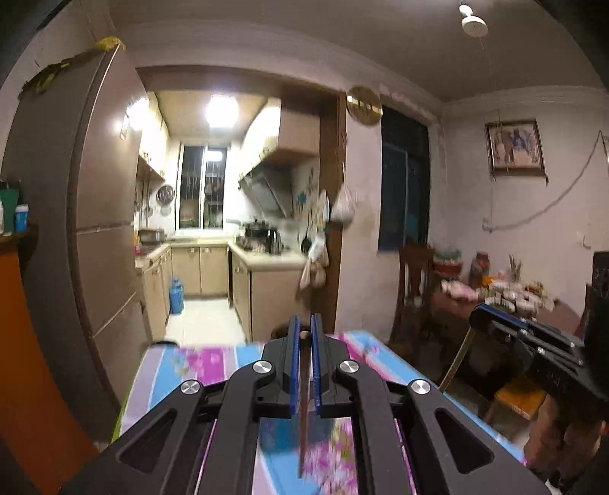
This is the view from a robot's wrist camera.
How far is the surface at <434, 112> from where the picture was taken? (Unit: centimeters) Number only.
190.6

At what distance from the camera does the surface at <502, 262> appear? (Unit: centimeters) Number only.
155.0

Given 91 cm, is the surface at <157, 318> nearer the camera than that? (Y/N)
N

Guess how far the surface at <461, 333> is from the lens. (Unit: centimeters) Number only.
99.9

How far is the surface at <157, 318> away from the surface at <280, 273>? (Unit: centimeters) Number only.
115.0

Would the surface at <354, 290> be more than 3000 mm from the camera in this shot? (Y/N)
N

